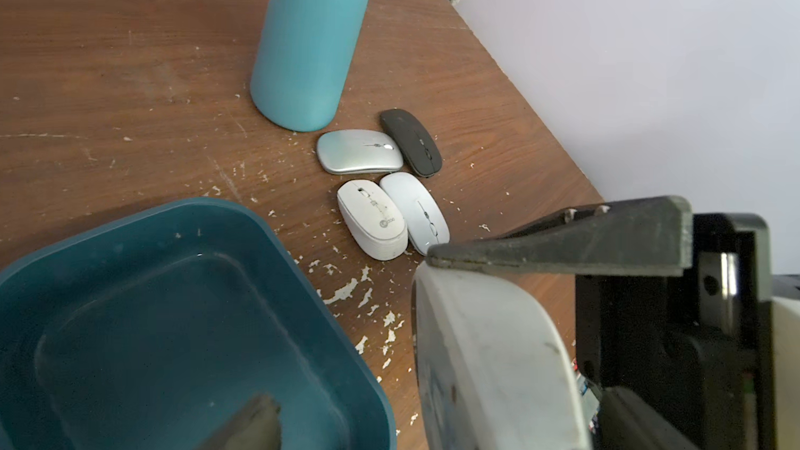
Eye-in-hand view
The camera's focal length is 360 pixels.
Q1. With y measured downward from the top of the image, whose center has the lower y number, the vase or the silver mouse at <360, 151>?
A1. the vase

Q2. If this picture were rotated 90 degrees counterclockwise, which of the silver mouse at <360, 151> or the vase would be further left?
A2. the vase

